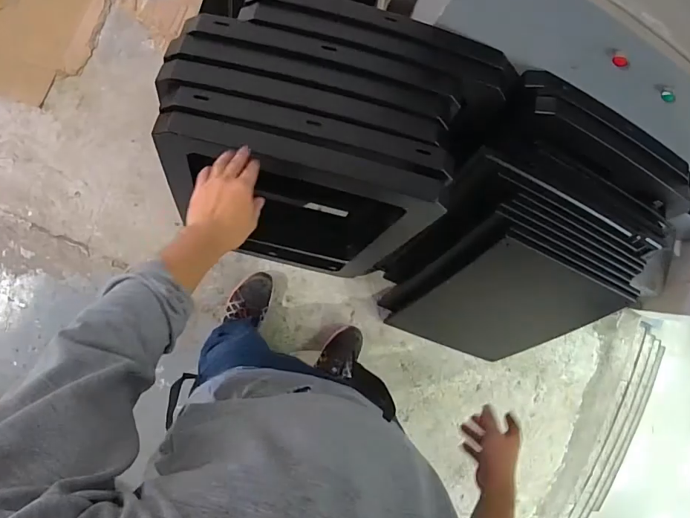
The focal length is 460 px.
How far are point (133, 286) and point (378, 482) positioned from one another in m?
0.279

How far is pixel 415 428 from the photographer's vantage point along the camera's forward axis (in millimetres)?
1453

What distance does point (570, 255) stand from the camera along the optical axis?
36.25 inches

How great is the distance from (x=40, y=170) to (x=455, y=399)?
5.070 feet

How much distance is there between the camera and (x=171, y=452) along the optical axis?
368 mm

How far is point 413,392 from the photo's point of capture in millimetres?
1453

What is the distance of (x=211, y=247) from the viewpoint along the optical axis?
50.1 cm

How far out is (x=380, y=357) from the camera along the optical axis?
4.606 feet

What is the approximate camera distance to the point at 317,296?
136.6cm

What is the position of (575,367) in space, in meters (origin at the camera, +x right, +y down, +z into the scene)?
(0.882, 0.430, 1.566)

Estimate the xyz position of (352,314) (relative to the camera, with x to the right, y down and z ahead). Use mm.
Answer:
(23, 166, 1380)

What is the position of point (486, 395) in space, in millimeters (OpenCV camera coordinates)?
(495, 479, 1495)

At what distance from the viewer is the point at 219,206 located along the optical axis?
0.527 meters

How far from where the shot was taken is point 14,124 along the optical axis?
1.158m

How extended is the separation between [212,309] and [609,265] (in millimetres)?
1062
